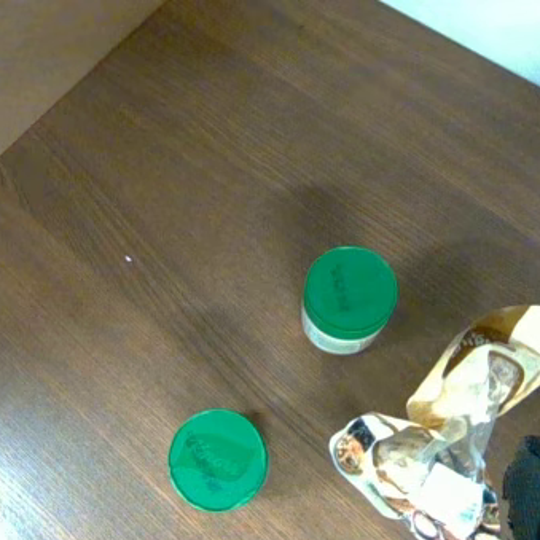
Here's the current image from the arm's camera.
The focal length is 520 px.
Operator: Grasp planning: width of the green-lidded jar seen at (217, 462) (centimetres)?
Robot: The estimated width of the green-lidded jar seen at (217, 462) is 6.6 centimetres.
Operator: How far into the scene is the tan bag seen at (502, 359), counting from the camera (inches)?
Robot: The range from the camera to the tan bag seen at (502, 359) is 14.8 inches.
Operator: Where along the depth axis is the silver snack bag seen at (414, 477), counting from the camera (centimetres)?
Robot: In camera coordinates, the silver snack bag seen at (414, 477) has a depth of 35.3 centimetres.
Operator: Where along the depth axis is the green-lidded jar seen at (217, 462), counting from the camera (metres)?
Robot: Measured from the camera, the green-lidded jar seen at (217, 462) is 0.342 metres away.
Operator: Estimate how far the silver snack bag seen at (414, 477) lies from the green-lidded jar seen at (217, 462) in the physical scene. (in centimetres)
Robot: The real-world distance between the green-lidded jar seen at (217, 462) and the silver snack bag seen at (414, 477) is approximately 13.6 centimetres.
